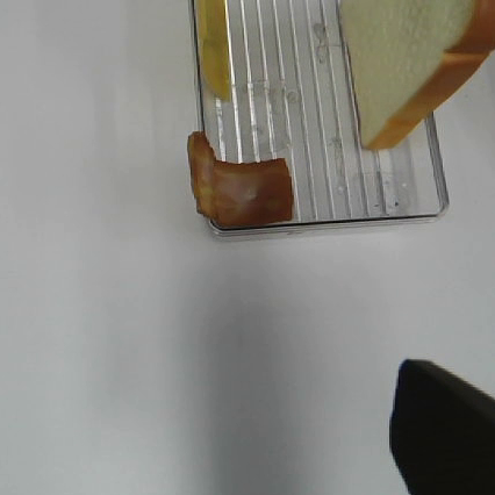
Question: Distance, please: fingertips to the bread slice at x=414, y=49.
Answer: 261 mm.

